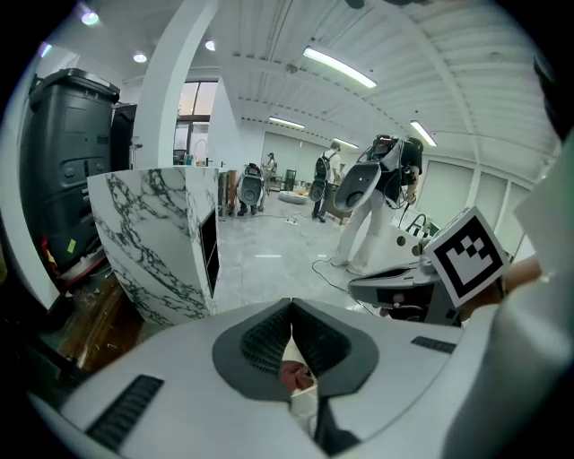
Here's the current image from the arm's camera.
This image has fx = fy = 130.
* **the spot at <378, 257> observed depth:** 4.7 feet
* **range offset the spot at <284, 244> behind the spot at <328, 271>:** 1.2 feet
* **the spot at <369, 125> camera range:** 9.9 feet
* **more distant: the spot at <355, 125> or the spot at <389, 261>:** the spot at <355, 125>
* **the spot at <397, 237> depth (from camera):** 4.2 feet
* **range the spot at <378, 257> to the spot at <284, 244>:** 3.8 feet
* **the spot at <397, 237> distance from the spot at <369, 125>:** 12.5 feet
